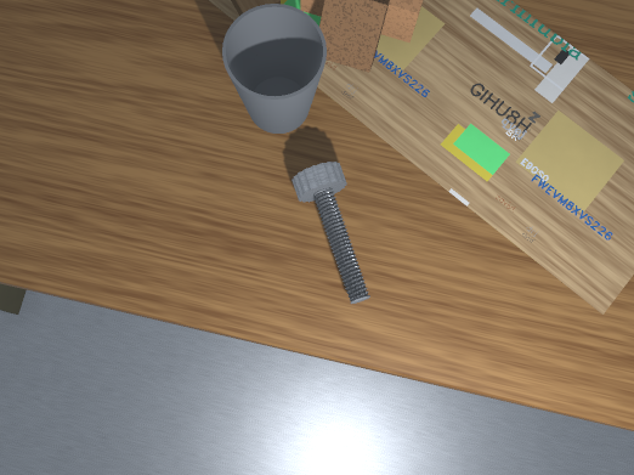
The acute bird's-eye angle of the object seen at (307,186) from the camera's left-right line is 72°.
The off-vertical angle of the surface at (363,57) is 29°.
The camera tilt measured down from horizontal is 77°.
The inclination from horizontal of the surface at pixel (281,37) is 83°.
